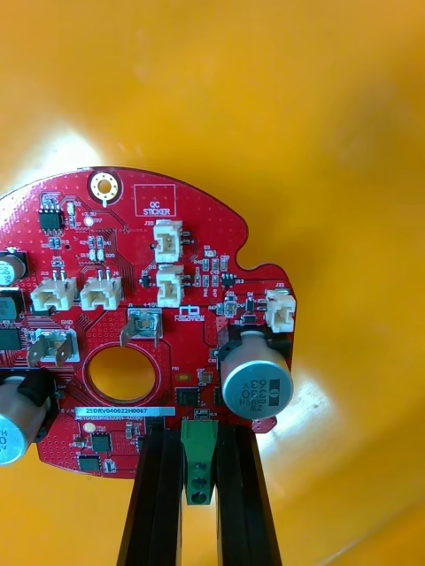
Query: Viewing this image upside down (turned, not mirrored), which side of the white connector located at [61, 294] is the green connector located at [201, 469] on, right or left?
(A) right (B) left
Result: B
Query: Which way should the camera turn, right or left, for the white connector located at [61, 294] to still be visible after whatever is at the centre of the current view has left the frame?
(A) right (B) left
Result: B
